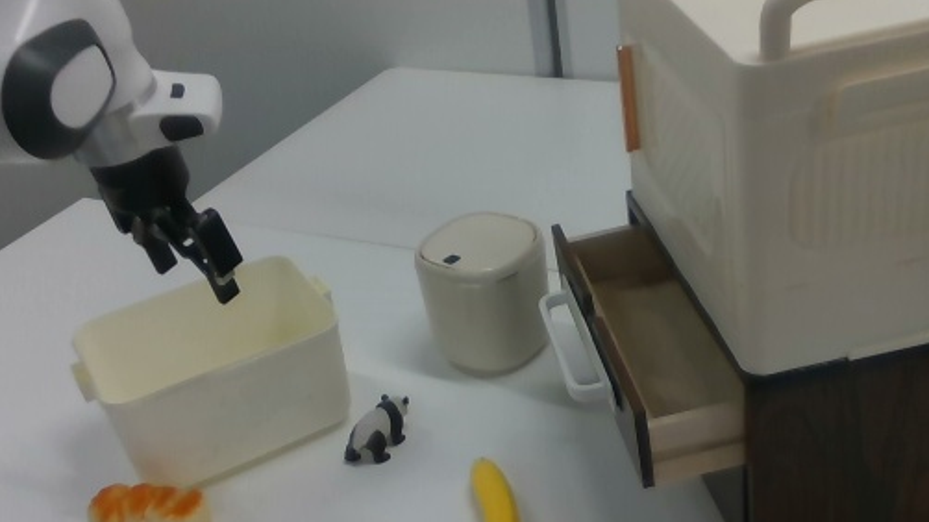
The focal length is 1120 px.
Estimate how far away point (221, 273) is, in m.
0.992
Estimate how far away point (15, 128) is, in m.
0.786
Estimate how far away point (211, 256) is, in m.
0.981
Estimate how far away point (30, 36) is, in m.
0.794
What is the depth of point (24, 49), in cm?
78.5
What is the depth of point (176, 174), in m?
0.967
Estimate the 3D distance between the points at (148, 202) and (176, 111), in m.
0.092
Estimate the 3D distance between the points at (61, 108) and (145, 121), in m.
0.108
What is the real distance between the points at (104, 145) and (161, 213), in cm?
9.3
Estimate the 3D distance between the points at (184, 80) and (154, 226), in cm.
13.4
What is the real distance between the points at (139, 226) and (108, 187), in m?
0.067
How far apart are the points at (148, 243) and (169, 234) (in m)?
0.083
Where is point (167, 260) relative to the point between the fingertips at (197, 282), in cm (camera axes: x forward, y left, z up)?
1.8, 3.4, 2.2
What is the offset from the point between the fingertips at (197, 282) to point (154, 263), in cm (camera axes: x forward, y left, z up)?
0.7, 4.3, 1.8
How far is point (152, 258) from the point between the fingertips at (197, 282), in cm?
4.9
